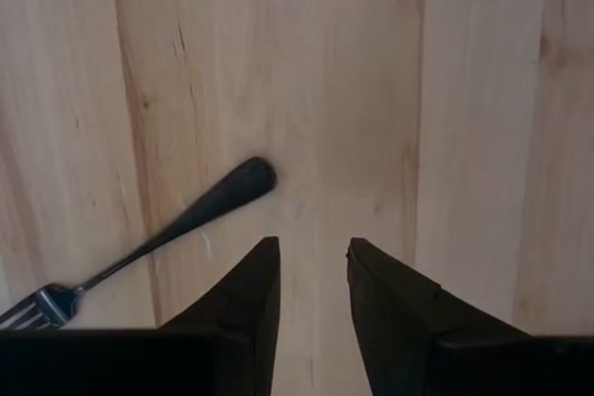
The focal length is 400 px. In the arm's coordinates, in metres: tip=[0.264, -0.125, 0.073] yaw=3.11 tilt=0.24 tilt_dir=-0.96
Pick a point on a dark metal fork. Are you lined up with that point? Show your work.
Dark metal fork: at (46, 309)
Where the gripper would land: (333, 203)
Offset right in the image ~ -0.166 m
Offset up in the image ~ -0.068 m
Image right, in the arm's axes = (cos(yaw), sin(yaw)) = (cos(3.11), sin(3.11)) = (-1.000, 0.032)
Image up, in the arm's axes = (-sin(yaw), cos(yaw)) = (-0.032, -1.000)
Move = offset right * image right + offset up * image up = -0.166 * (-1.000, 0.032) + (-0.068) * (-0.032, -1.000) = (0.168, 0.063) m
Target = tip + move = (0.264, -0.125) + (0.168, 0.063) = (0.432, -0.062) m
Distance to move = sqrt(0.168**2 + 0.063**2) = 0.179 m
Lined up (within 0.02 m)? 0.179 >= 0.02, so no
